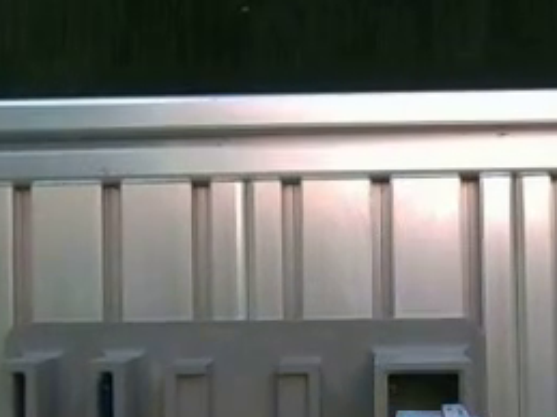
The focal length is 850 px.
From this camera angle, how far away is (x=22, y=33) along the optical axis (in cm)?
127.1

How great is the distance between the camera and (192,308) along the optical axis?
1.251ft

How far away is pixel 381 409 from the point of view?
33.0 cm

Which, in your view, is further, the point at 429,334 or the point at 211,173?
the point at 211,173

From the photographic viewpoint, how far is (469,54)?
118.1 centimetres

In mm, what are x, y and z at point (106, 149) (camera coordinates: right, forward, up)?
(-74, 391, 26)

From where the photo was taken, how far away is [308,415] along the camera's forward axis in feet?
1.172

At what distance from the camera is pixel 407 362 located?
33.1 centimetres

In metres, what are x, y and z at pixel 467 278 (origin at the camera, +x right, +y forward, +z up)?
(0.084, 0.368, -0.031)

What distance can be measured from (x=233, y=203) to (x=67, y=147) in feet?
0.254

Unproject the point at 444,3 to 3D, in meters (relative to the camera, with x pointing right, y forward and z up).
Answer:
(0.234, 1.191, 0.289)

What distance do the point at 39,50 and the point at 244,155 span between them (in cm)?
95.8

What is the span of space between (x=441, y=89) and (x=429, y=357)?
894mm

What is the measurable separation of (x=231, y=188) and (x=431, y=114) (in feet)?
0.307

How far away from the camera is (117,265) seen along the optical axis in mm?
389

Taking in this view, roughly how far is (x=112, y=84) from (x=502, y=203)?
95.3 centimetres

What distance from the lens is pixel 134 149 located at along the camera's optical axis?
389 millimetres

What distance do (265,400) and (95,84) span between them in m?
0.954

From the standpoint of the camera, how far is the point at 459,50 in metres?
1.183
